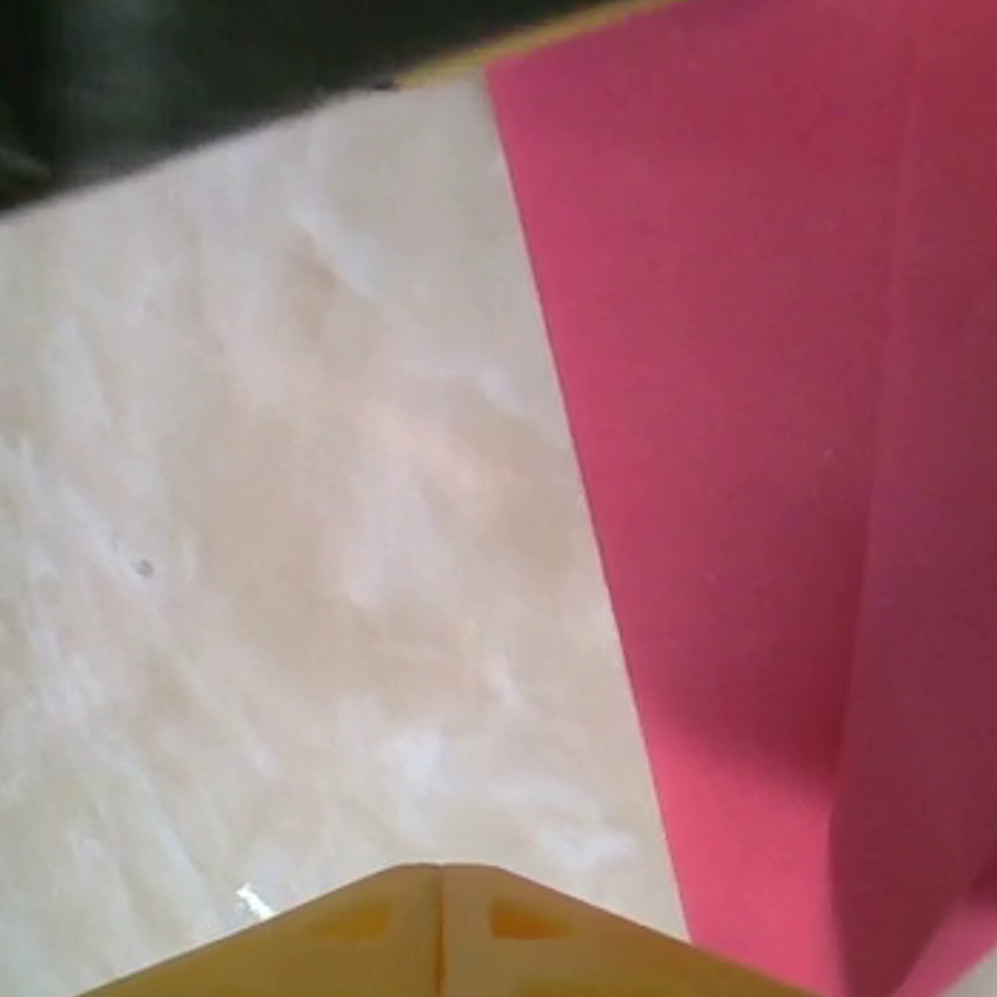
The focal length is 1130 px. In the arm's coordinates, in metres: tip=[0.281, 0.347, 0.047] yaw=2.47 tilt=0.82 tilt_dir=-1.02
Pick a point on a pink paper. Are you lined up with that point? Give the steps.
Pink paper: pixel (944, 247)
Spot straight below the gripper: (698, 776)
Offset right in the picture ≈ 0.023 m
Offset up in the picture ≈ 0.054 m
Picture right, in the arm's axes = (cos(yaw), sin(yaw)) = (cos(2.47), sin(2.47)) = (-0.783, 0.622)
Picture up, in the arm's axes = (-sin(yaw), cos(yaw)) = (-0.622, -0.783)
Move = offset right × picture right + offset up × picture up = 0.023 × (-0.783, 0.622) + 0.054 × (-0.622, -0.783) = (-0.052, -0.028) m
Target = tip + move = (0.281, 0.347) + (-0.052, -0.028) = (0.229, 0.319) m
Distance to move = √((-0.052)² + (-0.028)²) = 0.059 m
Lined up (within 0.02 m)? 0.059 ≥ 0.02, so no
